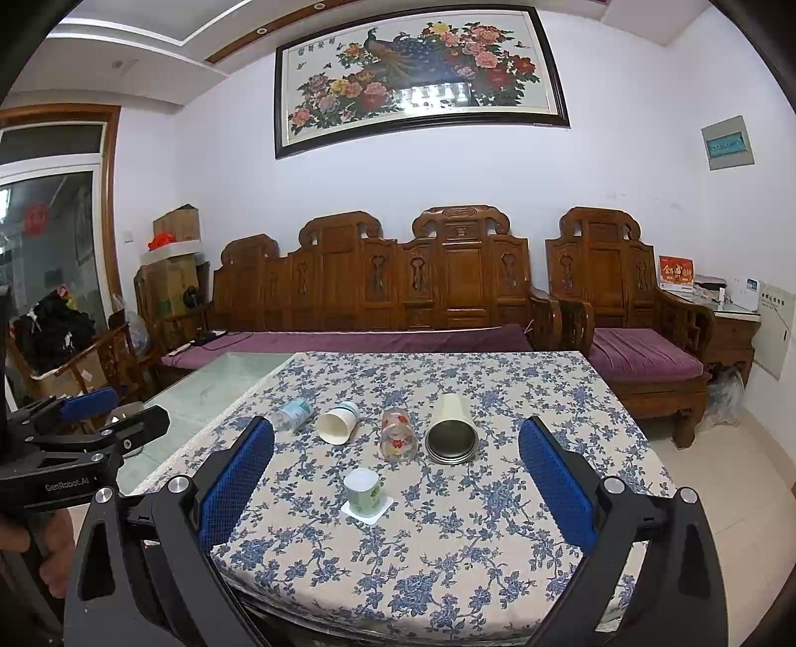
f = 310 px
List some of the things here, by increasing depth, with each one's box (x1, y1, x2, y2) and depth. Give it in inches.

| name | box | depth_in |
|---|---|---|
| white paper cup | [344, 468, 384, 517] | 14.8 |
| white paper cup | [425, 393, 478, 465] | 20.3 |
| clear glass cup | [380, 407, 418, 462] | 22.0 |
| white paper cup | [315, 401, 360, 445] | 22.4 |
| clear plastic bottle | [268, 398, 313, 432] | 23.5 |
| purple seat cushion | [589, 328, 704, 383] | 37.9 |
| wooden armchair | [546, 207, 713, 448] | 40.6 |
| purple seat cushion | [162, 324, 532, 370] | 53.5 |
| wooden sofa | [212, 205, 562, 350] | 61.2 |
| cardboard box | [143, 254, 199, 318] | 64.9 |
| cardboard box | [153, 204, 200, 242] | 71.1 |

